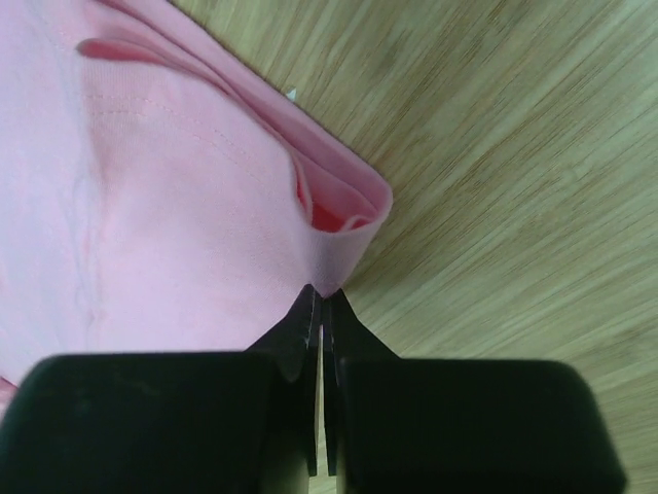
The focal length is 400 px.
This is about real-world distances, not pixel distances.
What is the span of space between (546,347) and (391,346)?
5.5 centimetres

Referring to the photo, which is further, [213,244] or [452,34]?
[213,244]

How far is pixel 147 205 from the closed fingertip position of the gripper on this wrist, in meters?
0.083

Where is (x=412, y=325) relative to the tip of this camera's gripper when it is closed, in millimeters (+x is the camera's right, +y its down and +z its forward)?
(33, 12, 1)

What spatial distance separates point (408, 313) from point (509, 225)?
50 mm

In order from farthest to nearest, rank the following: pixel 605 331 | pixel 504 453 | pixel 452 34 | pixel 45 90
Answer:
pixel 45 90 → pixel 605 331 → pixel 452 34 → pixel 504 453

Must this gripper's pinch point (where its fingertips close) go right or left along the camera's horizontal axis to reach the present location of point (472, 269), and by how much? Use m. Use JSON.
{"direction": "right", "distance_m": 0.048}

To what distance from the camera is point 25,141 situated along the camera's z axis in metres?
0.180

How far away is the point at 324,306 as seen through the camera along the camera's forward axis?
12.1 cm

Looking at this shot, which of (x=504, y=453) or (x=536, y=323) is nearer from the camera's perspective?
(x=504, y=453)

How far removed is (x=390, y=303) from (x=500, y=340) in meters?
0.040

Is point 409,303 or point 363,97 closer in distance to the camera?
point 363,97

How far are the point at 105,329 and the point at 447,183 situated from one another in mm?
225

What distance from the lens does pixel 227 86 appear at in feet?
0.411

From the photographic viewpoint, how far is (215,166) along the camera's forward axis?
0.142 metres

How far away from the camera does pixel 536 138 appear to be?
0.102 meters

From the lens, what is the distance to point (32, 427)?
0.031 m

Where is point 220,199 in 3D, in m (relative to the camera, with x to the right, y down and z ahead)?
(-0.041, -0.018, 0.149)

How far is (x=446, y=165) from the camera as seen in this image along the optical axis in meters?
0.114

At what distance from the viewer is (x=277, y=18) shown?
11.2 centimetres

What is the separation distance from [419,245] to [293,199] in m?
0.044

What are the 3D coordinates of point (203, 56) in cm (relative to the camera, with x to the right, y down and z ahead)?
(-4.0, -5.9, 12.4)

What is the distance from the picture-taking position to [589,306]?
0.119 metres

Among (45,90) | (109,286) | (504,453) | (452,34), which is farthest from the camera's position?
(109,286)

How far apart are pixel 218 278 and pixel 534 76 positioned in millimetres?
137

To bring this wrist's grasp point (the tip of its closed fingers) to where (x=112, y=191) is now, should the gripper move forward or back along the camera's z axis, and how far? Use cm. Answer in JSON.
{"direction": "forward", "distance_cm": 2.1}

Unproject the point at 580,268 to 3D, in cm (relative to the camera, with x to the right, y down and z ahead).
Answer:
(7.2, 0.6, 11.4)
